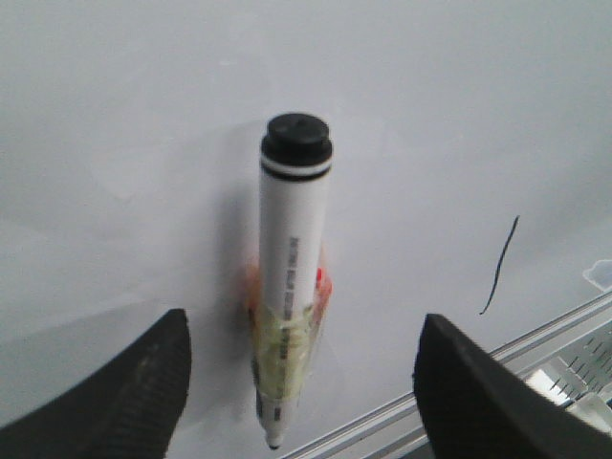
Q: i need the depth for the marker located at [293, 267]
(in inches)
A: 4.5
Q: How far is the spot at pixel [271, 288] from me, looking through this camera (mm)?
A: 119
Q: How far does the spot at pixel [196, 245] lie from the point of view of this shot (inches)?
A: 4.8
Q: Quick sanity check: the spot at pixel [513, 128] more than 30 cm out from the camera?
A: no
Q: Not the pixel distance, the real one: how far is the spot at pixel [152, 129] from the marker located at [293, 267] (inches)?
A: 1.8
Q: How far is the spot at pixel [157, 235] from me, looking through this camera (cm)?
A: 11.5
